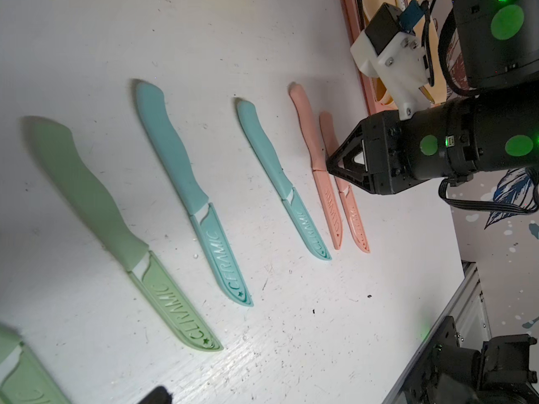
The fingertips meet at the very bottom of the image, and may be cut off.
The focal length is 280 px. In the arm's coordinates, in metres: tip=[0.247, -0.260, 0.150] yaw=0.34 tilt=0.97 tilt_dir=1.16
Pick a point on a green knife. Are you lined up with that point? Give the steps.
Green knife: pixel (54, 151)
Spot straight below the gripper: (164, 343)
Offset right in the picture ≈ -0.069 m
Offset up in the picture ≈ 0.107 m
Picture right, in the arm's axes = (cos(yaw), sin(yaw)) = (cos(0.34), sin(0.34)) = (0.943, 0.333)
Picture up, in the arm's axes = (-sin(yaw), cos(yaw)) = (-0.333, 0.943)
Move = offset right · picture right + offset up · picture up = -0.069 · (0.943, 0.333) + 0.107 · (-0.333, 0.943) = (-0.101, 0.078) m
Target = tip + move = (0.247, -0.260) + (-0.101, 0.078) = (0.146, -0.182) m
Distance to move = √((-0.101)² + 0.078²) = 0.128 m
Lined up (within 0.02 m)? 0.128 ≥ 0.02, so no
